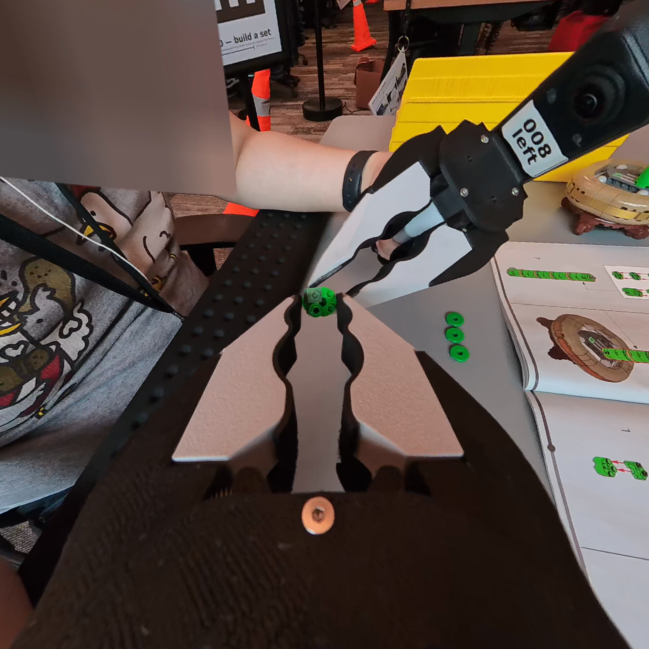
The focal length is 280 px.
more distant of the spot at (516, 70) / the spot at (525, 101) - The spot at (516, 70)
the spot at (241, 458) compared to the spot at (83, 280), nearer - The spot at (241, 458)
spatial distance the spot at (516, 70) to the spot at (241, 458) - 683 mm
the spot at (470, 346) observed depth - 256 mm
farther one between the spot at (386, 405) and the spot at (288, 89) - The spot at (288, 89)
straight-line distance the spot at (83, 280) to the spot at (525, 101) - 336 mm
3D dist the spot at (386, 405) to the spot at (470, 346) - 215 mm
